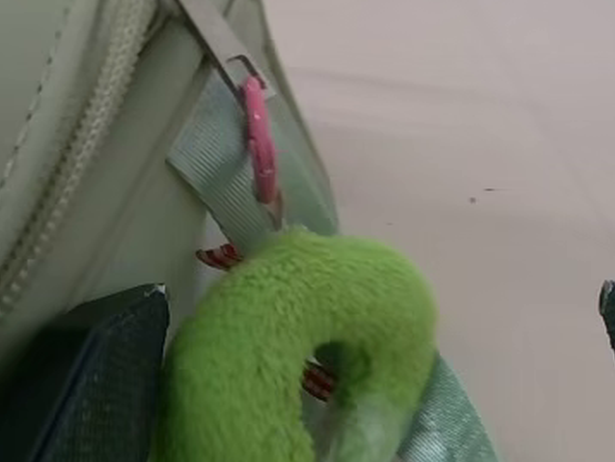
(1) I'd like the distance from the camera to the spot at pixel (122, 74). Round it.
Solution: 10 cm
(2) Tell me the distance from the viewpoint to the spot at pixel (126, 296). Round it.
Solution: 9 cm
(3) which one is more distant the spot at pixel (57, 30) or the spot at pixel (176, 23)
Solution: the spot at pixel (176, 23)
(4) Estimate the camera's range to the spot at pixel (71, 191). Round it.
Solution: 8 cm
(5) Give me the depth of the spot at pixel (153, 193). Round it.
Solution: 11 cm
(6) Determine whether the spot at pixel (219, 378) is located at a distance greater than 20 cm from the camera.
Solution: no
